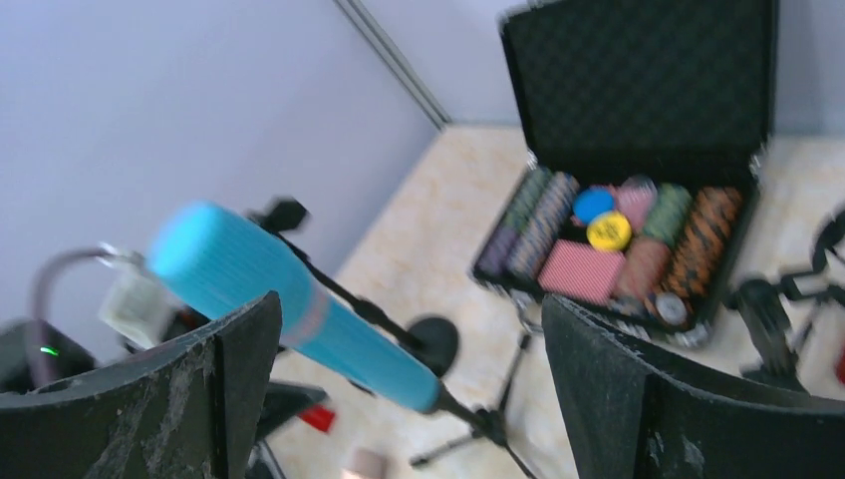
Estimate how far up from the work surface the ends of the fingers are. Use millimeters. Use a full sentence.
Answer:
The fingertips are 366 millimetres off the work surface.
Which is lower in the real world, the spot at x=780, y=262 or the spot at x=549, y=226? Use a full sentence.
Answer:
The one that's lower is the spot at x=780, y=262.
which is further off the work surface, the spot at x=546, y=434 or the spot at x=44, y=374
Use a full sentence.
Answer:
Of the spot at x=546, y=434 and the spot at x=44, y=374, the spot at x=44, y=374 is higher.
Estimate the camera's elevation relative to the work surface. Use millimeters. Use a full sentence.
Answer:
The camera is 464 millimetres above the work surface.
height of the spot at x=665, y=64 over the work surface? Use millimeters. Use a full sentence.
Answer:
The spot at x=665, y=64 is 135 millimetres above the work surface.
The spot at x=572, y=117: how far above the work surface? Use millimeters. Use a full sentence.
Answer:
Measured up from the work surface, the spot at x=572, y=117 is at 86 millimetres.
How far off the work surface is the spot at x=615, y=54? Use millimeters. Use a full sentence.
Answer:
Measured up from the work surface, the spot at x=615, y=54 is at 153 millimetres.
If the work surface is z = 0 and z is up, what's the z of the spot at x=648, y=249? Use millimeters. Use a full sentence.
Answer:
Measured up from the work surface, the spot at x=648, y=249 is at 46 millimetres.
